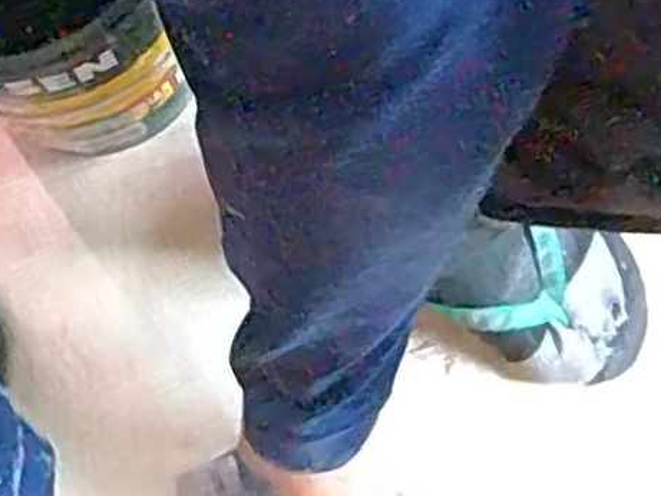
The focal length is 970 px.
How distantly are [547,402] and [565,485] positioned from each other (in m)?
0.053

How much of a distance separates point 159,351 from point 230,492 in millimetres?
100

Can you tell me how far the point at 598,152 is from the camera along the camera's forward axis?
342mm

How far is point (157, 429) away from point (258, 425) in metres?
0.168

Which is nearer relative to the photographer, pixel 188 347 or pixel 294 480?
pixel 294 480

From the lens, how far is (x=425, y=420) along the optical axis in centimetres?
63.9

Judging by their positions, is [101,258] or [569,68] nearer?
[569,68]

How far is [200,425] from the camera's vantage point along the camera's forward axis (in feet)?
2.103

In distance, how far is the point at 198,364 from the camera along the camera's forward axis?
2.135ft

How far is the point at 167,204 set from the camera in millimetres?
659

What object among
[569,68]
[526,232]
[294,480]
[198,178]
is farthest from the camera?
[198,178]

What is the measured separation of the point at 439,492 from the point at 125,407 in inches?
8.18

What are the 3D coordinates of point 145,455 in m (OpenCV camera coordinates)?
(-0.116, 0.130, 0.632)

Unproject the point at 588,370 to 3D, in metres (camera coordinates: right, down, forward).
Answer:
(0.165, 0.078, 0.616)

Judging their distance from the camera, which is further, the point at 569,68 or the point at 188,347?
the point at 188,347

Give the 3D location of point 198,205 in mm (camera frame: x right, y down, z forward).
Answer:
(-88, -29, 660)

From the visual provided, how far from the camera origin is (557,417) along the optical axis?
64.0 centimetres

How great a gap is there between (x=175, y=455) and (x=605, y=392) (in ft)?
0.925

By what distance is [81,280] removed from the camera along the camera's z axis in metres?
0.641

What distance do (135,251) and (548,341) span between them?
0.275 meters

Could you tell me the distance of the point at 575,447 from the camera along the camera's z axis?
0.634 metres

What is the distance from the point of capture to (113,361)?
2.099 ft

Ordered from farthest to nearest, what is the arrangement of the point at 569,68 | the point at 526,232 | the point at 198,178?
the point at 198,178, the point at 526,232, the point at 569,68
